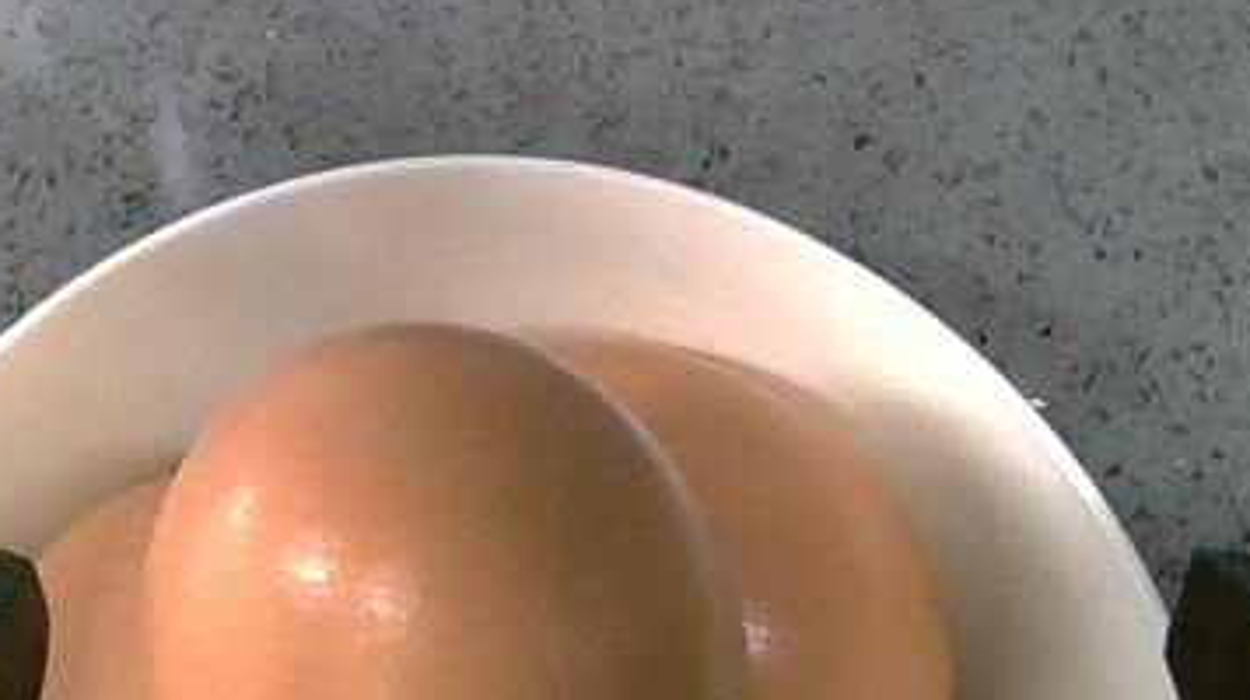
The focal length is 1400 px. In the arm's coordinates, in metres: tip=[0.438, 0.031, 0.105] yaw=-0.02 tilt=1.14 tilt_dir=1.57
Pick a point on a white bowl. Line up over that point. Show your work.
White bowl: at (1066, 617)
Spot straight below the gripper: (574, 592)
Gap right in the picture: about 0.043 m
Gap up in the picture: about 0.006 m
Picture right, in the arm's axes = (cos(yaw), sin(yaw)) = (cos(-0.02), sin(-0.02)) = (1.000, -0.020)
Picture up, in the arm's axes = (-sin(yaw), cos(yaw)) = (0.020, 1.000)
Move = gap right * picture right + gap up * picture up = 0.043 * (1.000, -0.020) + 0.006 * (0.020, 1.000) = (0.043, 0.005) m
Target = tip + move = (0.438, 0.031) + (0.043, 0.005) = (0.481, 0.036) m
Length of the move = sqrt(0.043^2 + 0.005^2) = 0.043 m
Lined up before the move (within 0.02 m)? 0.043 >= 0.02, so no
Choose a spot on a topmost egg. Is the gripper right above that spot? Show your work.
Topmost egg: at (446, 649)
Spot straight below the gripper: (574, 592)
Gap right in the picture: about -0.009 m
Gap up in the picture: about -0.009 m
Picture right, in the arm's axes = (cos(yaw), sin(yaw)) = (cos(-0.02), sin(-0.02)) = (1.000, -0.020)
Picture up, in the arm's axes = (-sin(yaw), cos(yaw)) = (0.020, 1.000)
Move = gap right * picture right + gap up * picture up = -0.009 * (1.000, -0.020) + (-0.009) * (0.020, 1.000) = (-0.009, -0.009) m
Target = tip + move = (0.438, 0.031) + (-0.009, -0.009) = (0.429, 0.022) m
Length of the move = sqrt((-0.009)^2 + (-0.009)^2) = 0.013 m
Lined up (within 0.02 m)? 0.013 < 0.02, so yes
